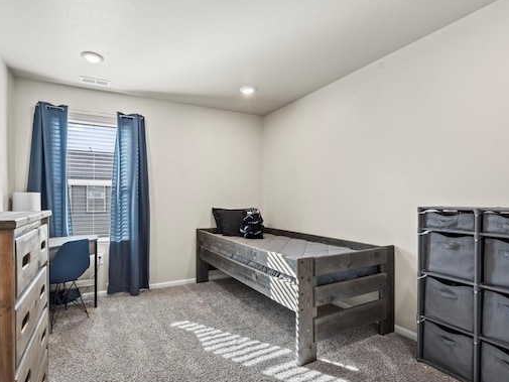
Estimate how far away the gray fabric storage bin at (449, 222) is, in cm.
181.0
